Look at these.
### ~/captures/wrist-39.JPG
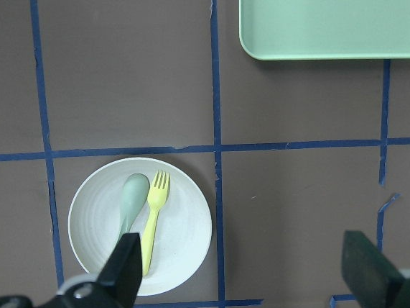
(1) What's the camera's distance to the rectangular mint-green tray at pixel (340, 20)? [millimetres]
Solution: 448
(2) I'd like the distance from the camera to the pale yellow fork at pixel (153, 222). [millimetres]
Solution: 472
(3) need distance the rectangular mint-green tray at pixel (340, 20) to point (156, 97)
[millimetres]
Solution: 270
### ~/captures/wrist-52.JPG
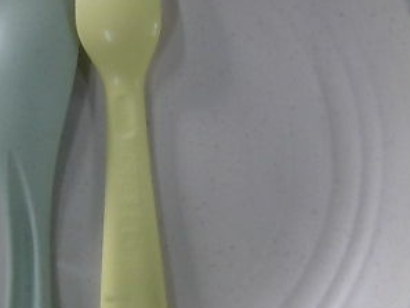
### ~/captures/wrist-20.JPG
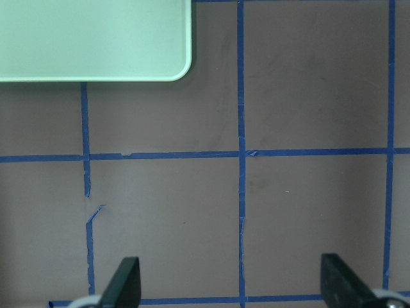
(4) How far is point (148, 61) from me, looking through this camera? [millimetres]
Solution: 452
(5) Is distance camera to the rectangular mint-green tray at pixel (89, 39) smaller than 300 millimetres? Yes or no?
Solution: no
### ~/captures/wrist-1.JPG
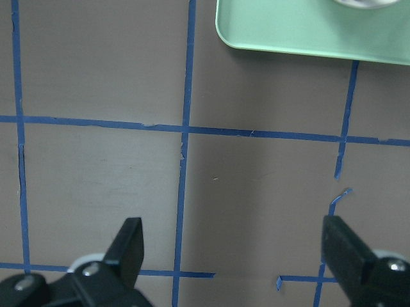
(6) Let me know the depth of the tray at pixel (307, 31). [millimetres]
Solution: 416
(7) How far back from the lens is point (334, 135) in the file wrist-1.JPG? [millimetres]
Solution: 449
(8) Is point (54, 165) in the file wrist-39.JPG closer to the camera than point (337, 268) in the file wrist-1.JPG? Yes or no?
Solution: no
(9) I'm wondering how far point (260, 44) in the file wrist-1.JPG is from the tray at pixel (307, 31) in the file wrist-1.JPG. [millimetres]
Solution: 68
